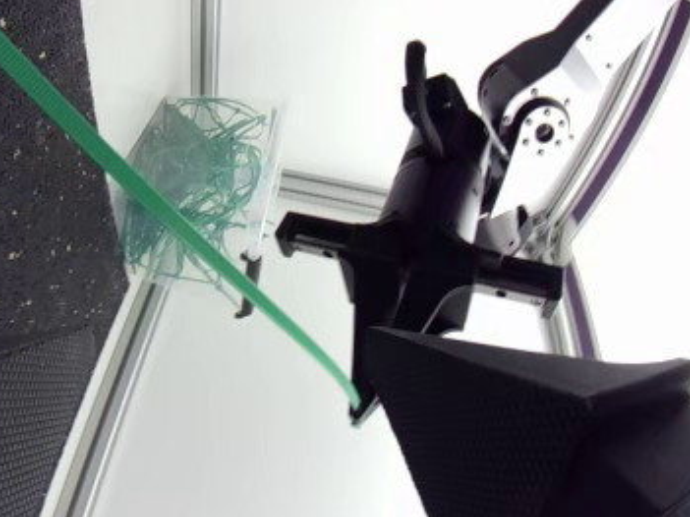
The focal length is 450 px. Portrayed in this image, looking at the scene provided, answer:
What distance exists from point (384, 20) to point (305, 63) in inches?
6.07

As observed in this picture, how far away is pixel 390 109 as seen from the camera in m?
0.764

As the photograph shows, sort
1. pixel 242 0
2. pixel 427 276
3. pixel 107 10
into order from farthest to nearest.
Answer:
pixel 242 0
pixel 107 10
pixel 427 276

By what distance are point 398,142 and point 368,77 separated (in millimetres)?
145

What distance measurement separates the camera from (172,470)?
1.716 feet

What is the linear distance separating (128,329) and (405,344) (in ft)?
1.922

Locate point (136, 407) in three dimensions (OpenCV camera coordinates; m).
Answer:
(-0.284, 0.220, 0.562)

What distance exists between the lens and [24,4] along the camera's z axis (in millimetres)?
187

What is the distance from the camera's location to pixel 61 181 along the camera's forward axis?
30.1 centimetres

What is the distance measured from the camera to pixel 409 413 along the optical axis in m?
0.101

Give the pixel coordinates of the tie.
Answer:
[99, 148]

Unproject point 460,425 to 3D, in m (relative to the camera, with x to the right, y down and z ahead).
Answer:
(0.024, 0.032, 0.081)

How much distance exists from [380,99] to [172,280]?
1.547ft

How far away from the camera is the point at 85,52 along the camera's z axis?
283 mm

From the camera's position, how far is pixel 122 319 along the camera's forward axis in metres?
0.575

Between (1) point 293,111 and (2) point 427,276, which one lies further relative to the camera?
(1) point 293,111

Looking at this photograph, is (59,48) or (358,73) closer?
(59,48)

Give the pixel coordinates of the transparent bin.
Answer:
(197, 185)

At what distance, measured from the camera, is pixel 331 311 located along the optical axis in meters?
0.749
